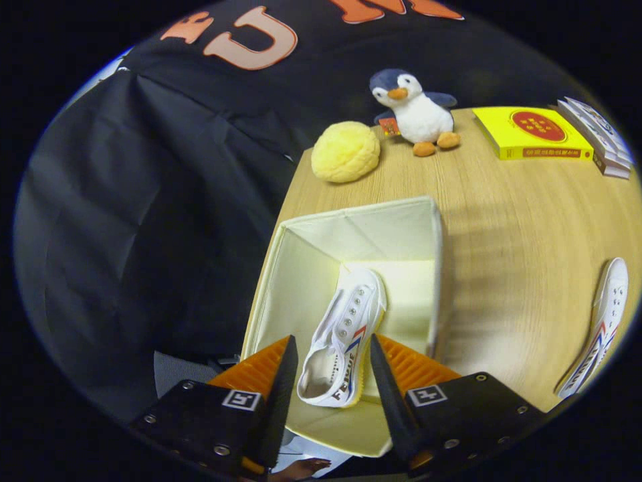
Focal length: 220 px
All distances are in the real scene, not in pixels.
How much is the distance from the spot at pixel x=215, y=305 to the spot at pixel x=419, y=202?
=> 91.4 centimetres
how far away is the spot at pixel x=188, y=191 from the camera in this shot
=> 75.3 centimetres
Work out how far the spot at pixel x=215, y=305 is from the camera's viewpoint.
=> 82.3 centimetres
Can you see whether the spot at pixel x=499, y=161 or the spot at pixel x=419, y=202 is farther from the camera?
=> the spot at pixel x=499, y=161
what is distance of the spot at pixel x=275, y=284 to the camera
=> 24.8 centimetres
